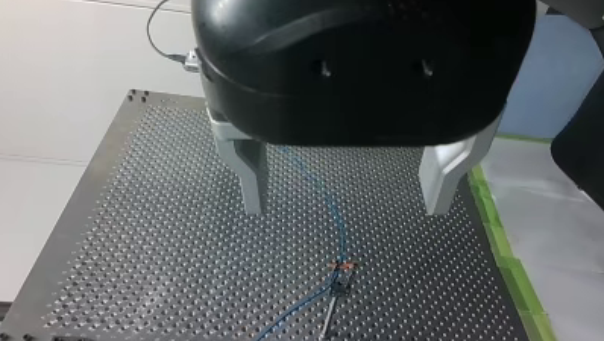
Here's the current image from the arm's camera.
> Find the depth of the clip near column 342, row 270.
Roughly 60.3 cm
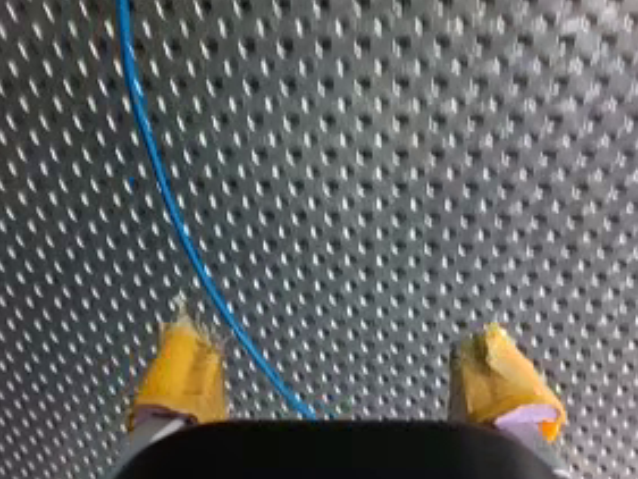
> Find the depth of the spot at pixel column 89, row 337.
Roughly 48.5 cm
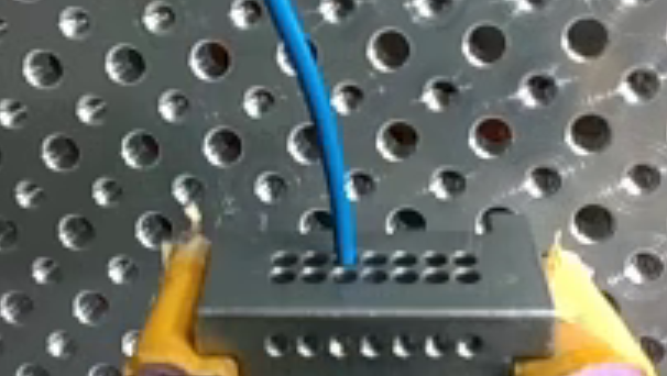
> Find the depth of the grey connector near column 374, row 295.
Roughly 11.4 cm
